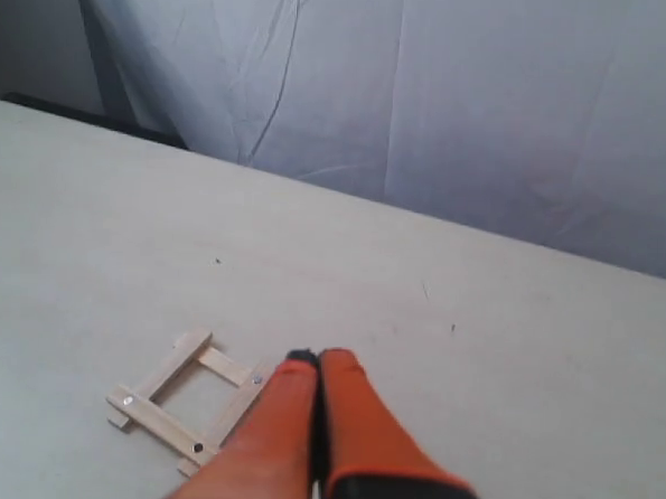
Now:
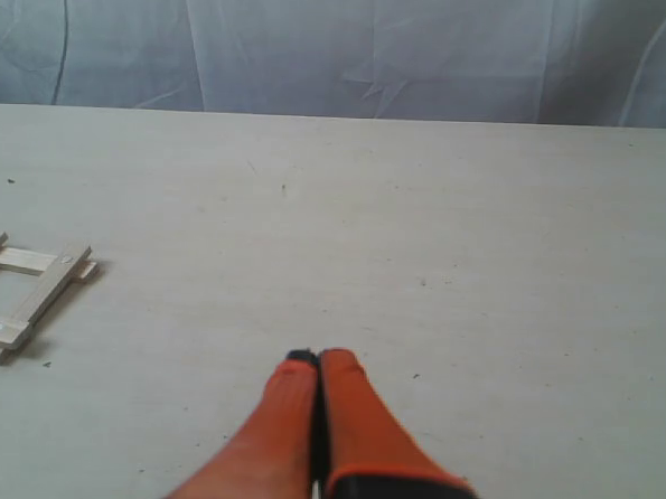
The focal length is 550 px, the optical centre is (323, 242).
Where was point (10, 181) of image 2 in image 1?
[217, 262]
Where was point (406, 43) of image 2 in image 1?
[612, 175]
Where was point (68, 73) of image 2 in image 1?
[273, 129]
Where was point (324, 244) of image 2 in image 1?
[484, 418]
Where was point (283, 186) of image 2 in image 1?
[453, 327]
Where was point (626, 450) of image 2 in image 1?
out of view
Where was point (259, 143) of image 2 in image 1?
[435, 261]
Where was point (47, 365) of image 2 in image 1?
hidden
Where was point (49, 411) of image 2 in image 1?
out of view
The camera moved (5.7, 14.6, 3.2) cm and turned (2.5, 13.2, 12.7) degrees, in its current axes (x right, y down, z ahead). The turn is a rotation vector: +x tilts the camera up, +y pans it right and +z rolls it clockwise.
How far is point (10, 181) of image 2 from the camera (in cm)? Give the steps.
Match in image 1: (217, 262)
Lens distortion: small
With the camera's turn undone = (217, 262) rotated by (-2.5, -13.2, -12.7) degrees = (88, 328)
Parallax in y = 328 - 181 = 147 px
Pixels from centre = 328 - 242 = 86 px
Depth = (focal length * move down - pixels from centre * move ahead) / parallax = (550 * 14.6 - 86 * 3.2) / 147 = (8030 - 275.2) / 147 = 7754.8 / 147 = 52.8 cm
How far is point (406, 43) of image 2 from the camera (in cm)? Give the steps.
Match in image 1: (612, 175)
Lens distortion: small
With the camera's turn undone = (612, 175) rotated by (-2.5, -13.2, -12.7) degrees = (448, 161)
Parallax in y = 161 - 43 = 118 px
Pixels from centre = 161 - 242 = -81 px
Depth = (focal length * move down - pixels from centre * move ahead) / parallax = (550 * 14.6 - (-81) * 3.2) / 118 = (8030 - (-259.2)) / 118 = 8289.2 / 118 = 70.2 cm
